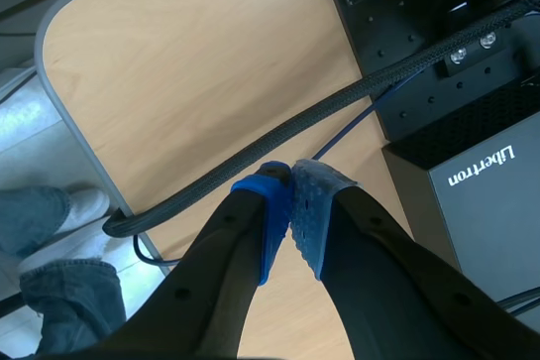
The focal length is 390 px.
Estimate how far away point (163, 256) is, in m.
0.351
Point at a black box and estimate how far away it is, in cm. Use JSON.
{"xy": [481, 176], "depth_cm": 29.7}
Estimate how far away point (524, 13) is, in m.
0.262
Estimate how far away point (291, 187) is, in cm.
12.5
